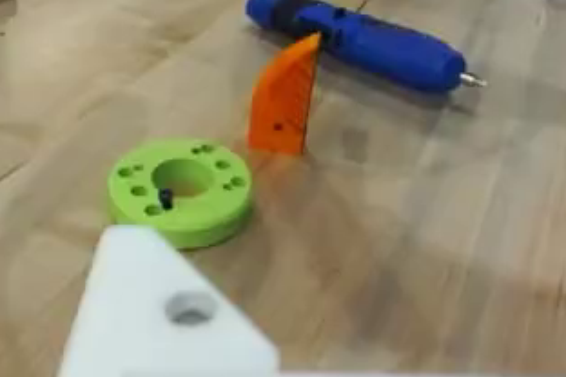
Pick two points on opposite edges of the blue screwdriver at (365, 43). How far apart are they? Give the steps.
Real span ≈ 4.3 cm
Edges: (358, 66), (375, 19)
Apparent span = sqrt((375 - 358)^2 + (66 - 19)^2) = 50 px
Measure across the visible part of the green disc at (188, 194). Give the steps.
Real span ≈ 8.3 cm
Edges: (109, 194), (251, 194)
Apparent span = 251 - 109 = 142 px
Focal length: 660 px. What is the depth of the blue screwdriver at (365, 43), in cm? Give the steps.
Distance = focal length * real span / apparent span = 660 * 4.3 / 50 = 56.8 cm
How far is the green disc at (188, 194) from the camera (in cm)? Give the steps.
Distance = focal length * real span / apparent span = 660 * 8.3 / 142 = 38.6 cm
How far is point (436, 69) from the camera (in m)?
0.528
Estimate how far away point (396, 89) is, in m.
0.560
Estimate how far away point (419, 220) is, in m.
0.428
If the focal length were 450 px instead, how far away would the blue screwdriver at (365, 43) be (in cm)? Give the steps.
Distance = focal length * real span / apparent span = 450 * 4.3 / 50 = 38.7 cm
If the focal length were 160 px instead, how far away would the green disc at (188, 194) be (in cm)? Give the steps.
Distance = focal length * real span / apparent span = 160 * 8.3 / 142 = 9.4 cm
